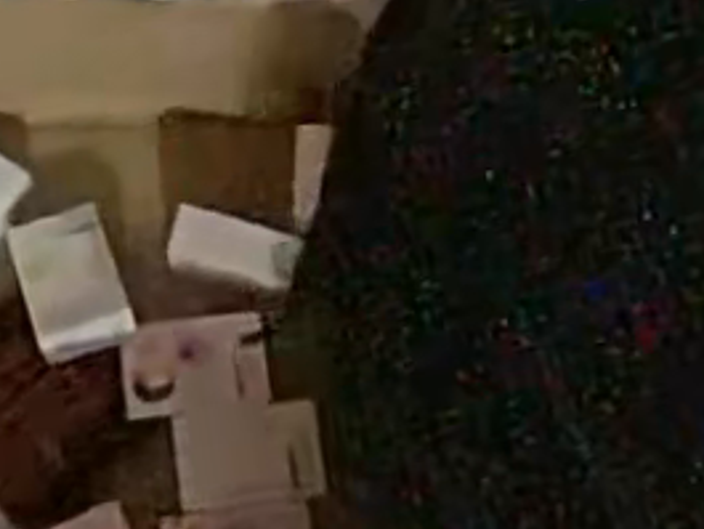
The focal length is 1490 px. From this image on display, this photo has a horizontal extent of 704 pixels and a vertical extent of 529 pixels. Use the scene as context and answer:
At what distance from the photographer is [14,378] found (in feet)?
3.262

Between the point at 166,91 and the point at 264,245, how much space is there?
0.141 m

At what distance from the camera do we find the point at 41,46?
98.5 centimetres

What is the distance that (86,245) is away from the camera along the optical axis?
3.145 feet

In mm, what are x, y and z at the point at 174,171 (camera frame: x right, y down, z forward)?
(-125, -65, 1033)

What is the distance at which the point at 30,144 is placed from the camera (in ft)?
3.307

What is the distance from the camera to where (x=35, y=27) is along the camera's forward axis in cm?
97.8

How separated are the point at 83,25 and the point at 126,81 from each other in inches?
1.93

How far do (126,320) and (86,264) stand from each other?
1.83 inches

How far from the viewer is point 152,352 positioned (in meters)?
0.964

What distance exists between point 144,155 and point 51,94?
7.8 centimetres

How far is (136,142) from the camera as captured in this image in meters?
1.027

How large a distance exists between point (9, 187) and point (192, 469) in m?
0.218

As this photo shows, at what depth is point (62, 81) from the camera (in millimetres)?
997

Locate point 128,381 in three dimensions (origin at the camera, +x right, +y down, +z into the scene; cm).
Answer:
(-14.6, 7.7, 96.4)

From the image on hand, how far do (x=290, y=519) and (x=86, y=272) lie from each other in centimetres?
20.5

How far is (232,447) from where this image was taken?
94.4 cm

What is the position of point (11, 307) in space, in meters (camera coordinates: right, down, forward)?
(-0.237, 0.030, 1.020)
